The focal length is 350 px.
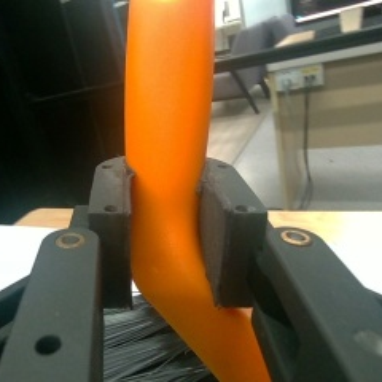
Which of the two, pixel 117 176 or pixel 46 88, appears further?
pixel 46 88

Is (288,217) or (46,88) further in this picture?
(46,88)

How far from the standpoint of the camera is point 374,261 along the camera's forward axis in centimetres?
38.3

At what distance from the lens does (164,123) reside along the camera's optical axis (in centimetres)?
8.9

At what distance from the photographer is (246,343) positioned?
99 mm

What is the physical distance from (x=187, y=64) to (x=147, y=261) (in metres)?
0.055

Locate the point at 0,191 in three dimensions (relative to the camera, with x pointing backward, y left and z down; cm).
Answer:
(-135.5, 80.0, 0.3)

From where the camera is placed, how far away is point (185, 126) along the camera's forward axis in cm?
9.0

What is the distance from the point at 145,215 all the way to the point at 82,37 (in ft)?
4.657

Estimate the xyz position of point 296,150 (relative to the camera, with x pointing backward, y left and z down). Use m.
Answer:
(-1.590, -0.449, -0.176)

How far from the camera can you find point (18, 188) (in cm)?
142.9

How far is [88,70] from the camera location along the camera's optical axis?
1354 millimetres

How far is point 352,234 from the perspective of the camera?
45.1 cm

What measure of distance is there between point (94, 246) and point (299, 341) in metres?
0.040

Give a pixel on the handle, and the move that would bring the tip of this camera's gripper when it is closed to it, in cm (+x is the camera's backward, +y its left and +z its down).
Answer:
[166,159], offset (2.0, -0.2, -1.5)

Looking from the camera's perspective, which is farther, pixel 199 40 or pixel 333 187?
pixel 333 187

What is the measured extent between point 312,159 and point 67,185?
3.555 feet

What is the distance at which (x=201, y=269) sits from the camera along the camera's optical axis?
0.097 metres
